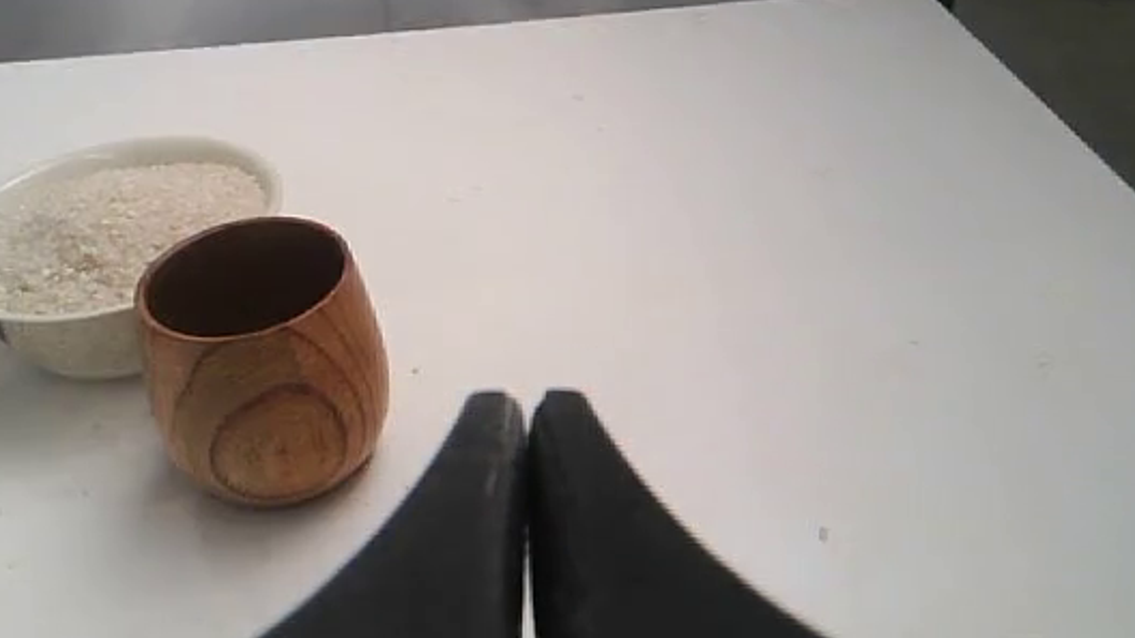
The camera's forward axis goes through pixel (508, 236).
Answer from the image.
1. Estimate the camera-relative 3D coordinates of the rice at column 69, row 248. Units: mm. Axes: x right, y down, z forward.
(-154, 4, 372)
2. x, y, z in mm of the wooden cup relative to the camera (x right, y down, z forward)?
(-72, 36, 309)
